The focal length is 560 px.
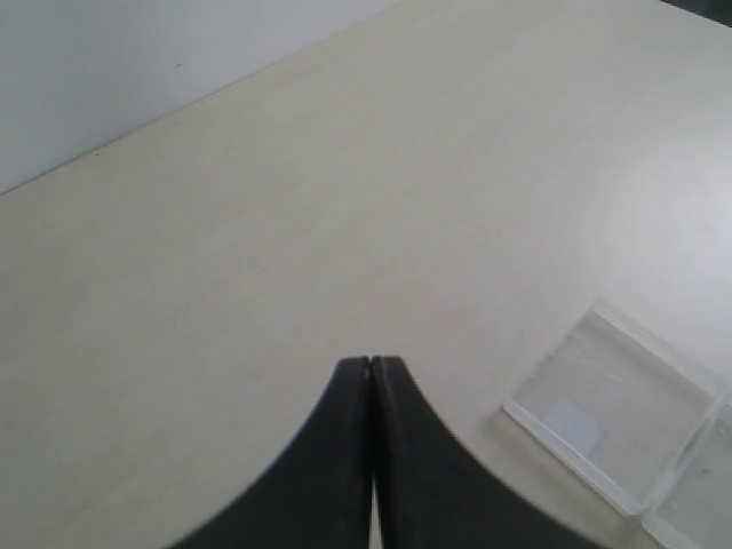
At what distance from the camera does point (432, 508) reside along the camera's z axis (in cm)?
6.5

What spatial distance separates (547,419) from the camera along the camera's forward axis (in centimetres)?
35.1

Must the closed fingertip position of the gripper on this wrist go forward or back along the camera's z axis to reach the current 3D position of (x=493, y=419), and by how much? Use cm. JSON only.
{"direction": "forward", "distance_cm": 23.2}

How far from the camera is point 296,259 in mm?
433

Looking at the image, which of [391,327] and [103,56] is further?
[103,56]

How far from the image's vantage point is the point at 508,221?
0.462m

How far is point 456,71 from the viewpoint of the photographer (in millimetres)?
603

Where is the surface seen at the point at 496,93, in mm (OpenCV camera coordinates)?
(136, -160, 578)

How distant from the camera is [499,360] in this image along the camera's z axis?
37.9 cm

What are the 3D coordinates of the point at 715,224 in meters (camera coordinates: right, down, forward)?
(0.286, -0.020, 0.463)

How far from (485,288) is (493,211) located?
83mm

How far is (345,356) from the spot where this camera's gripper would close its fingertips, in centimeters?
26.3

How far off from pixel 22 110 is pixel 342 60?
0.312 m

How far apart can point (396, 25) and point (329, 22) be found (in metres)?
0.083

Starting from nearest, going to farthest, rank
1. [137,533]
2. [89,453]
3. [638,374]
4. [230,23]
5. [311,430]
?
[311,430] → [137,533] → [89,453] → [638,374] → [230,23]

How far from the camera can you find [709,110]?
56.5cm

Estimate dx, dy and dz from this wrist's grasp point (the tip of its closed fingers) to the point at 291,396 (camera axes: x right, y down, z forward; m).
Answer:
(-0.048, 0.062, 0.240)

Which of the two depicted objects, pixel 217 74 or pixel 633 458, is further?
pixel 217 74

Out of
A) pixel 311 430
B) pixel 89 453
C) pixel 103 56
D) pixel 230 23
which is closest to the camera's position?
pixel 311 430

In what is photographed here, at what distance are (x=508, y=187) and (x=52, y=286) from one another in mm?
369

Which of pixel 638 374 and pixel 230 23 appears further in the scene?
pixel 230 23

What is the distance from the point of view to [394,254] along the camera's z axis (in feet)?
1.432

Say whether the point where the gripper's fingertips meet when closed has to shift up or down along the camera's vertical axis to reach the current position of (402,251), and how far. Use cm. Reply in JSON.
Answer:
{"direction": "up", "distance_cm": 3.0}

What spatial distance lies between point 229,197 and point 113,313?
0.133m

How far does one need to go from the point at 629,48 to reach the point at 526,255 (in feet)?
1.143

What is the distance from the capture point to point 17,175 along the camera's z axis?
1.559 ft

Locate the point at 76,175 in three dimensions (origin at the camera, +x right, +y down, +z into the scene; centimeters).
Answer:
(-24.8, -6.4, 49.0)
